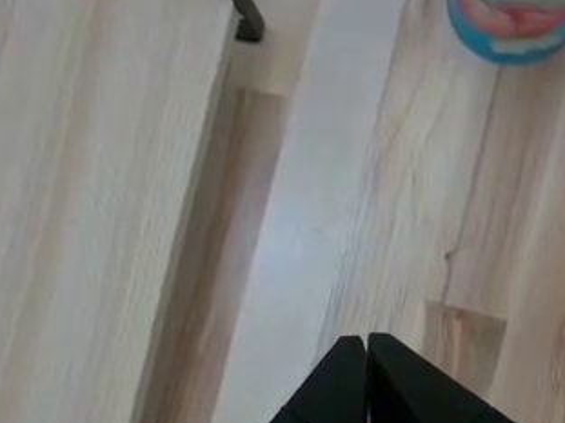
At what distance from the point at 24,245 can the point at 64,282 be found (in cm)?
2.7

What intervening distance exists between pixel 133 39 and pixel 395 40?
0.130 m

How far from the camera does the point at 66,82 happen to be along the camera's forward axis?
28.6 centimetres

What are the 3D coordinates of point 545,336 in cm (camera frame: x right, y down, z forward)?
(13.0, 6.2, 28.0)

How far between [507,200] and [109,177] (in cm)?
19.2

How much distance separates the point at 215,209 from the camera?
31.6 centimetres

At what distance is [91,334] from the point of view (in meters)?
0.271

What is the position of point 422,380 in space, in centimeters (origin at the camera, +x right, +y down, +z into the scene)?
(2.0, 2.4, 8.1)

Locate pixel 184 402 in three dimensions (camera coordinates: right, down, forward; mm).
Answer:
(-52, 102, 308)

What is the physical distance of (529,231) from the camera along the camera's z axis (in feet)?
0.941

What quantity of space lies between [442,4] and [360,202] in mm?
109

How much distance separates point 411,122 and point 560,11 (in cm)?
8.9

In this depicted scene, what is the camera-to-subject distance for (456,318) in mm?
288

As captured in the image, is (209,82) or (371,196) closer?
(209,82)

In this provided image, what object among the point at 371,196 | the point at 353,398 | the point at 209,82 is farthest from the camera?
the point at 371,196

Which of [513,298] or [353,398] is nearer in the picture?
[353,398]

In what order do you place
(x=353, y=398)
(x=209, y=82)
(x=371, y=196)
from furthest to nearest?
(x=371, y=196) → (x=209, y=82) → (x=353, y=398)

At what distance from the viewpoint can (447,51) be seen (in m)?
0.302

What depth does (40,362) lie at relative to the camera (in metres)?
0.274

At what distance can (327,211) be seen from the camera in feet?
1.000

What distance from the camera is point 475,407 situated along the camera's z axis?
72mm

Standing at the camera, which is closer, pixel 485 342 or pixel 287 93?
pixel 485 342
